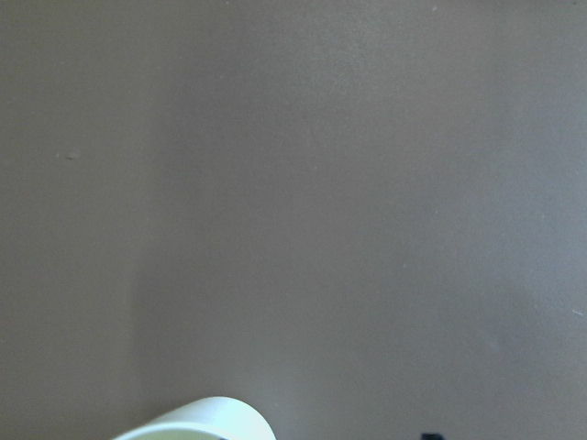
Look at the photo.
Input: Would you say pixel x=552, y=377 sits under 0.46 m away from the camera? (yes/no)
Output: Yes.
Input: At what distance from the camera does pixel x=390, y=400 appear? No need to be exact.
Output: 0.20 m.
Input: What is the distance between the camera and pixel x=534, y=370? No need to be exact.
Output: 0.20 m.
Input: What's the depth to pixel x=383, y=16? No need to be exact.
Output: 0.23 m.
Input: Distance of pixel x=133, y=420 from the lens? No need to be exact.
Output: 0.20 m.
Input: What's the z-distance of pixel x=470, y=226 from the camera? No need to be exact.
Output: 0.21 m.
